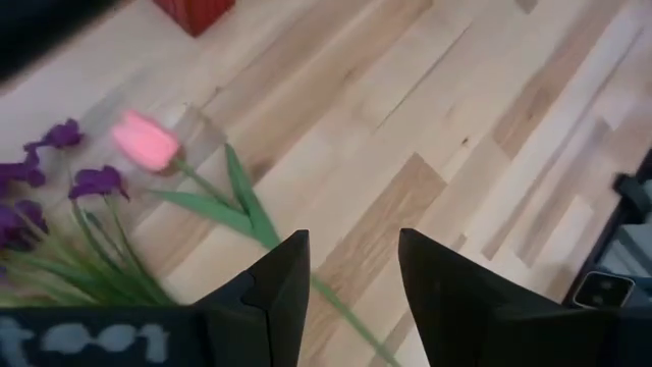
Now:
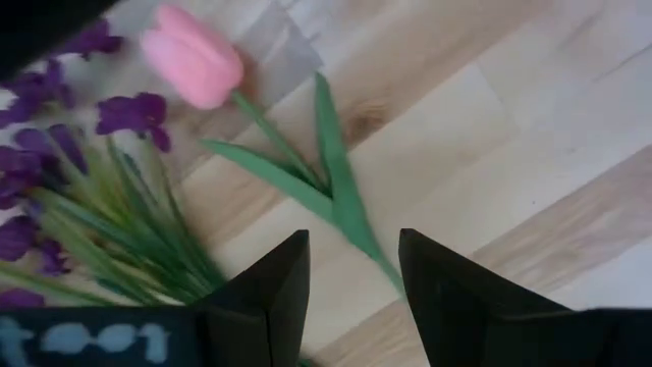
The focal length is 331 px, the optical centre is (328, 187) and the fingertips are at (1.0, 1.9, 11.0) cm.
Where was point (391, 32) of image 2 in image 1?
[265, 116]
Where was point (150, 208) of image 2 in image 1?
[109, 252]
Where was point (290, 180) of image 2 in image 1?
[219, 211]
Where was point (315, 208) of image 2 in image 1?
[238, 226]
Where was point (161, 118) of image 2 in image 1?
[118, 183]
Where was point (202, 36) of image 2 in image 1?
[152, 124]
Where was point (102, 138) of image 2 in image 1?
[69, 203]
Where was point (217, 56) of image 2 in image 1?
[164, 135]
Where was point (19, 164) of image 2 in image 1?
out of view
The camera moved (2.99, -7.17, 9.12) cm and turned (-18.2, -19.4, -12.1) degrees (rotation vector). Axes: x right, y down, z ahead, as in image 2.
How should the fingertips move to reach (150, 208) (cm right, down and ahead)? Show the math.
Match in image 1: (109, 252)
Lens distortion: small
With the camera's turn undone = (109, 252) rotated by (18.2, 19.4, 12.1) degrees = (247, 114)
Disparity in x = 247 - 150 = 97 px
Pixels from centre = 247 - 328 = -81 px
Depth = (focal length * move right - pixels from centre * move ahead) / disparity = (331 * 2.99 - (-81) * 9.12) / 97 = (989.69 - (-738.72)) / 97 = 1728.41 / 97 = 17.8 cm
Right of the camera = (x - centre x) * depth / focal length = (150 - 328) * 17.8 / 331 = -9.6 cm
Down from the camera = (y - centre y) * depth / focal length = (208 - 187) * 17.8 / 331 = 1.1 cm
From the fingertips = (right, down, depth) - fingertips = (-9.6, 1.1, 17.8) - (1.0, 1.9, 11.0) = (-10.6, -0.8, 6.8) cm
Would closing now pinch that exact spot? no
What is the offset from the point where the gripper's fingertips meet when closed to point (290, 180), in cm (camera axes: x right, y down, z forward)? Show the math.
Match in image 1: (219, 211)
Lens distortion: small
With the camera's turn undone = (219, 211) rotated by (18.2, 19.4, 12.1) degrees = (342, 94)
Disparity in y = 94 - 180 = -86 px
Pixels from centre = 94 - 187 = -93 px
Depth = (focal length * move down - pixels from centre * move ahead) / disparity = (331 * (-7.17) - (-93) * 9.12) / (-86) = (-2373.27 - (-848.16)) / (-86) = -1525.11 / (-86) = 17.7 cm
Right of the camera = (x - centre x) * depth / focal length = (290 - 328) * 17.7 / 331 = -2.0 cm
Down from the camera = (y - centre y) * depth / focal length = (180 - 187) * 17.7 / 331 = -0.4 cm
From the fingertips = (right, down, depth) - fingertips = (-2.0, -0.4, 17.7) - (1.0, 1.9, 11.0) = (-3.0, -2.3, 6.7) cm
Would closing now pinch that exact spot? no
